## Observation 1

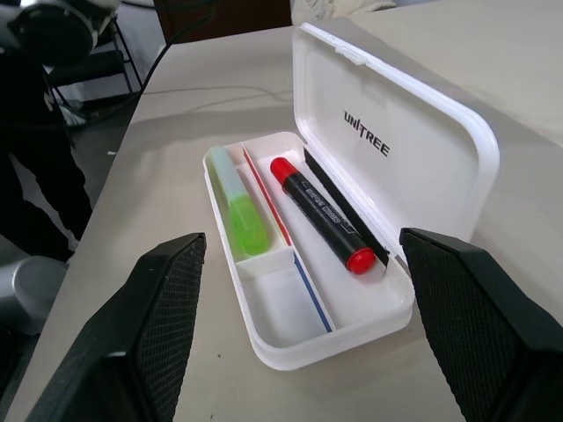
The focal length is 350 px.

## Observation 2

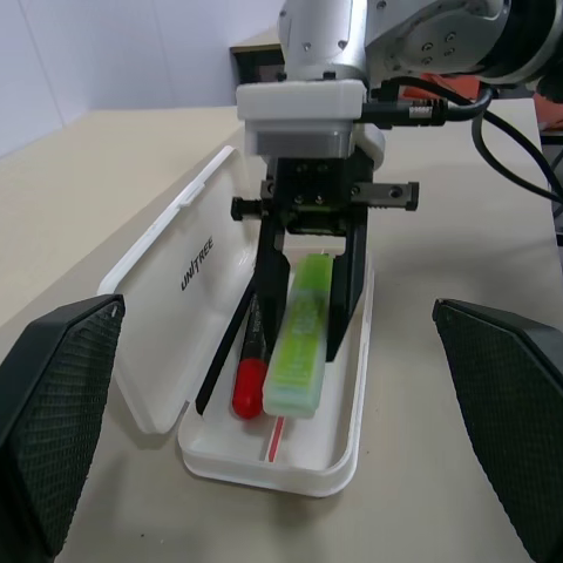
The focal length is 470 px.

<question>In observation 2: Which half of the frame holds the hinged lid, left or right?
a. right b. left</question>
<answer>b.</answer>
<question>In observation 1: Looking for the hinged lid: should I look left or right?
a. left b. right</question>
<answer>b.</answer>
